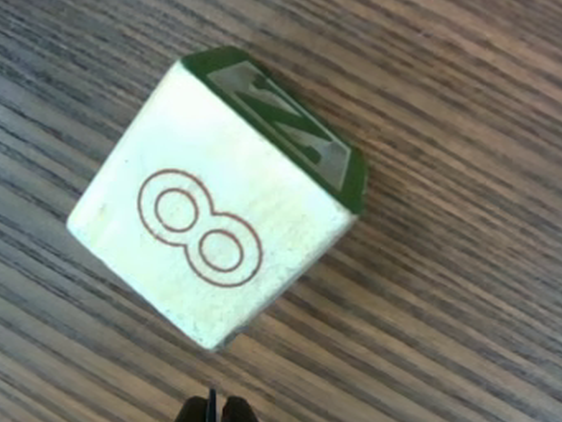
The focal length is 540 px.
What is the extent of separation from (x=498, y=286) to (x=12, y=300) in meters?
0.105

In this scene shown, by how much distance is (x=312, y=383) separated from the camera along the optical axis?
112mm

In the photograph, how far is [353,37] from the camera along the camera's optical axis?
8.8cm

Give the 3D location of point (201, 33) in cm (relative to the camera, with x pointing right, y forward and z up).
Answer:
(-1.4, 9.2, 3.1)

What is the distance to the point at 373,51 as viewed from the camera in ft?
0.290

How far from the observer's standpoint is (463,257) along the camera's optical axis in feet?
0.318

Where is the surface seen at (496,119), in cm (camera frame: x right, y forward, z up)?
(3.4, 8.9, 1.4)

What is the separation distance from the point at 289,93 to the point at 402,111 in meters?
0.019

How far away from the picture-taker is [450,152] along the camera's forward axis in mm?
92

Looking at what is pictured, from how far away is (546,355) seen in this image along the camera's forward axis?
3.95 inches

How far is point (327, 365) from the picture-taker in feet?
0.359

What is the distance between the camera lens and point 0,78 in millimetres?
102

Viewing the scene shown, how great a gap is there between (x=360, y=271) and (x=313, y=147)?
0.104 ft

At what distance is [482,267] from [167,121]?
0.061 m

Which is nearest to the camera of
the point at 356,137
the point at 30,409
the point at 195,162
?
the point at 195,162

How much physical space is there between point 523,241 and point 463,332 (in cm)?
2.0

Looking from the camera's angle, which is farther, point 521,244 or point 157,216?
point 521,244

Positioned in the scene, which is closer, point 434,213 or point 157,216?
point 157,216

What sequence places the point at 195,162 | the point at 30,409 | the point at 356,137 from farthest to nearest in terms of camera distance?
1. the point at 30,409
2. the point at 356,137
3. the point at 195,162

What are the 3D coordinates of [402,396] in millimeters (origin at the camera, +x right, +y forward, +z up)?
(24, 109, -37)

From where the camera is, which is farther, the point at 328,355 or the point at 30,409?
the point at 30,409

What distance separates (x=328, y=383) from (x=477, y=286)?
0.116 ft

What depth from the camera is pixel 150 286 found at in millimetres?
78
